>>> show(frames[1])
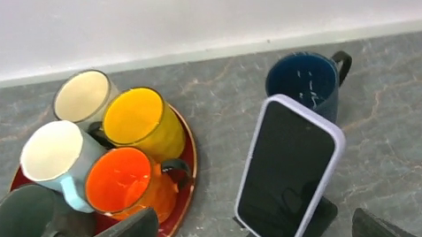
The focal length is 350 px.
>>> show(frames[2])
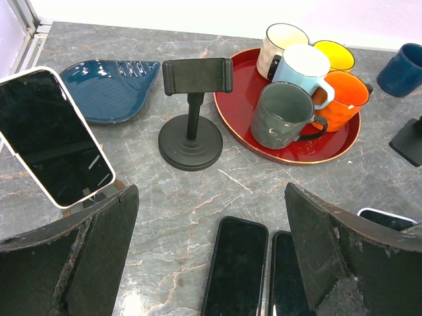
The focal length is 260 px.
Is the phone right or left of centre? Left
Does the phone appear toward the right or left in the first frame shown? Right
